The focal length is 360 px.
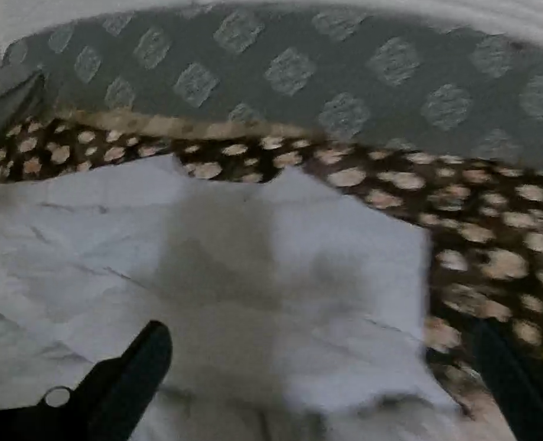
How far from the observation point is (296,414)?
8.55 inches

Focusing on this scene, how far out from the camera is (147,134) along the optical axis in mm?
637

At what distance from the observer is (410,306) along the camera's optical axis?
0.916 ft

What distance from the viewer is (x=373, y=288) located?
0.290m

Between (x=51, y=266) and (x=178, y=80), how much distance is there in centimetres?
44.8

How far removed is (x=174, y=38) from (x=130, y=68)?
0.380 feet

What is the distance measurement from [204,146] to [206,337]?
1.350 ft

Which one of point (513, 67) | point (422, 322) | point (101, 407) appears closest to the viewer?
point (101, 407)

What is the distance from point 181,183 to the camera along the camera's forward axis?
44.1 centimetres

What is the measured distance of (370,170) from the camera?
1.725 ft

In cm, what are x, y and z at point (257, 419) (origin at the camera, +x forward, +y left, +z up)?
(22.3, 1.3, -13.6)

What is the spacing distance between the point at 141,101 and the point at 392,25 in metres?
0.500

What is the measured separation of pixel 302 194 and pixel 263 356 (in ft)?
0.688

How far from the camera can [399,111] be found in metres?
0.571

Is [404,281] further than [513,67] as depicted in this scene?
No

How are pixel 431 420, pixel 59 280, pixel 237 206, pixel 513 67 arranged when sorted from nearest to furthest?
pixel 431 420 → pixel 59 280 → pixel 237 206 → pixel 513 67

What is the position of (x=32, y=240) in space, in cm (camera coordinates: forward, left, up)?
(36.3, 28.5, -2.4)

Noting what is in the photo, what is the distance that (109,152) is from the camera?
600mm

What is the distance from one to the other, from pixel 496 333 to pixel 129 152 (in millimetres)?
615

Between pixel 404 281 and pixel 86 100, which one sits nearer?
pixel 404 281

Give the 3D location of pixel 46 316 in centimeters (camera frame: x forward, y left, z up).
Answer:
(28.6, 21.4, -8.9)

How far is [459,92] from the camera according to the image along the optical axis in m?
0.529

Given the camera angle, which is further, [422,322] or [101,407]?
[422,322]
